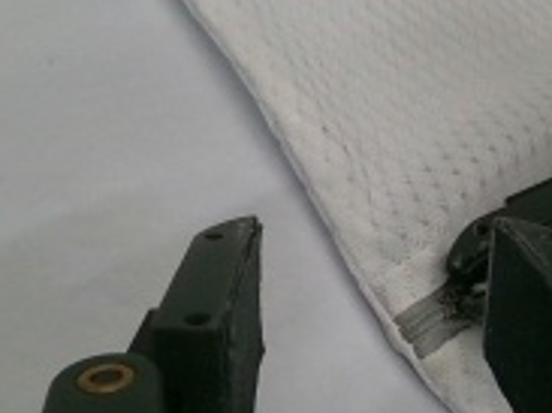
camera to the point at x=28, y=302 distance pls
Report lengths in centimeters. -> 13.8
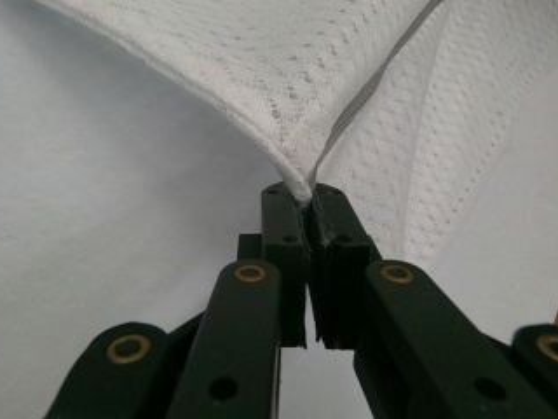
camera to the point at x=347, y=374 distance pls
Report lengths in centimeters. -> 13.2
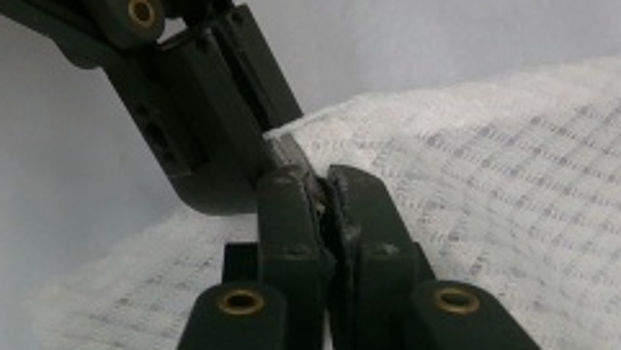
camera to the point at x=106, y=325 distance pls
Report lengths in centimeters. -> 13.8
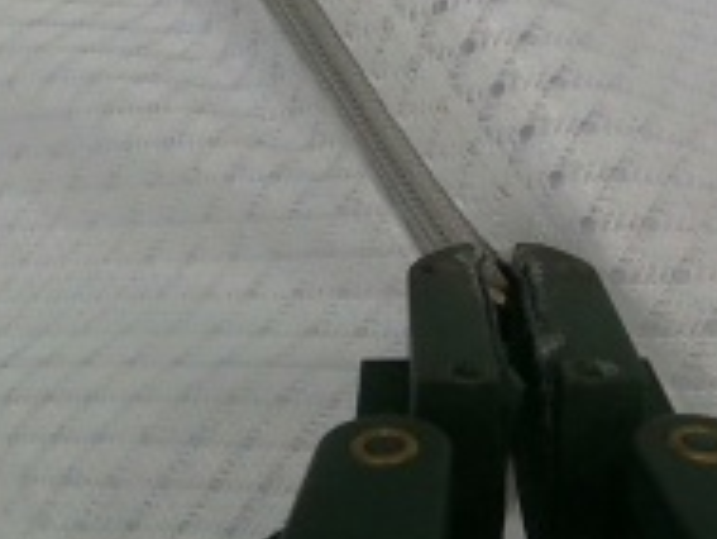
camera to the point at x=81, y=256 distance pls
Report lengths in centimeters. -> 14.7
